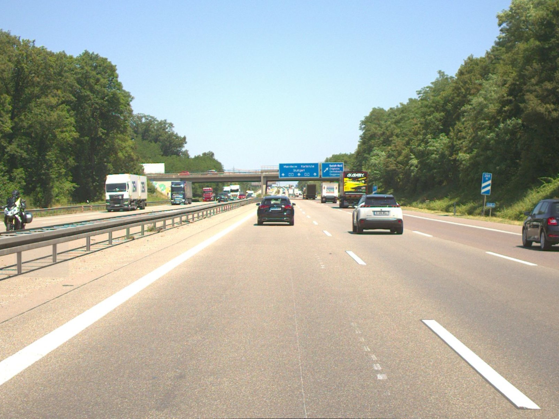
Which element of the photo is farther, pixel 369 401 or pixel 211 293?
pixel 211 293

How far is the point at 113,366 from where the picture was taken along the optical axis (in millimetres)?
10552

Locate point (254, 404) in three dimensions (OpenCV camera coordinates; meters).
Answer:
(-0.18, 1.40, 8.69)

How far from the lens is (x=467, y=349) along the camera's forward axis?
11.9 m

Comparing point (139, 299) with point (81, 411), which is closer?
point (81, 411)

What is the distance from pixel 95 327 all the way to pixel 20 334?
972 mm

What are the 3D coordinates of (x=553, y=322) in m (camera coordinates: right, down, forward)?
(3.28, 1.34, 14.32)

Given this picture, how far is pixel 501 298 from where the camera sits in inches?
697

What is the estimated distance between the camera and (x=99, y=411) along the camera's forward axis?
8313 millimetres

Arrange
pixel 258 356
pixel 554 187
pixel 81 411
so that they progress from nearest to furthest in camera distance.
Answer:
pixel 81 411
pixel 258 356
pixel 554 187

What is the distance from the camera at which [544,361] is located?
1091cm

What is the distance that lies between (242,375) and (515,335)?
14.2ft

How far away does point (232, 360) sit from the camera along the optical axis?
11.0 metres

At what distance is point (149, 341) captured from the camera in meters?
12.3

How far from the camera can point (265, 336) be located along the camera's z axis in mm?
12863

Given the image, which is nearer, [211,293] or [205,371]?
[205,371]

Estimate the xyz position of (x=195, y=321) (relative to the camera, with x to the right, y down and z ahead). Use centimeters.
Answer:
(-100, 132, 1425)

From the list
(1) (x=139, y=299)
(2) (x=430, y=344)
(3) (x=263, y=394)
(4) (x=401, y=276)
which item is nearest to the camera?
(3) (x=263, y=394)

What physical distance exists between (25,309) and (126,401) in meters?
6.83

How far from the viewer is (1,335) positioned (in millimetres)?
12748

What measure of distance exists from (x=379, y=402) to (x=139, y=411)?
1.77m

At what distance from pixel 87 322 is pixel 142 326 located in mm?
778

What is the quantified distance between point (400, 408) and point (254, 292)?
965 cm
